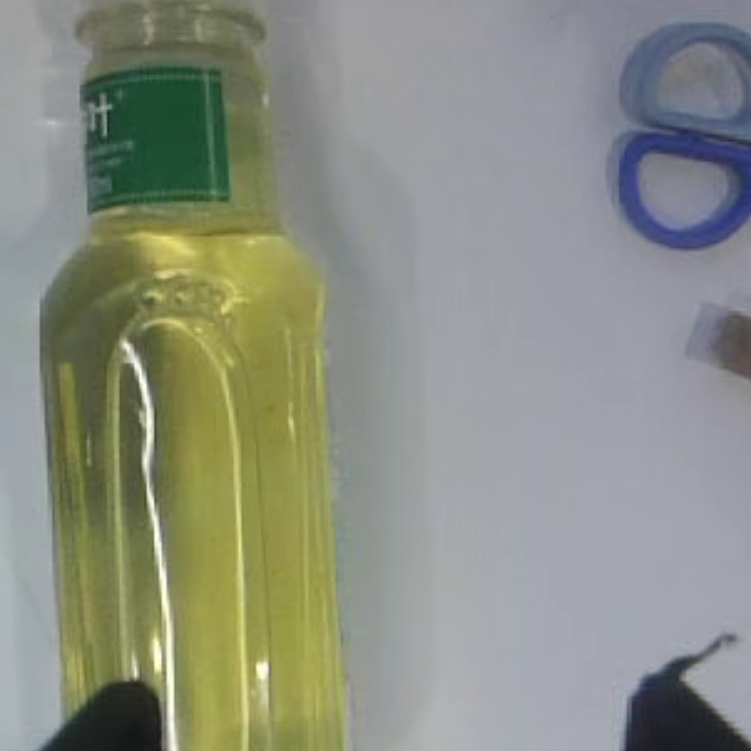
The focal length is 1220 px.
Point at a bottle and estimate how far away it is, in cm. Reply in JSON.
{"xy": [180, 331], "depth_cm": 24.5}
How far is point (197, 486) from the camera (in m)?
0.249
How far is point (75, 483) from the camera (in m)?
0.253
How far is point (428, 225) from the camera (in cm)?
30.4
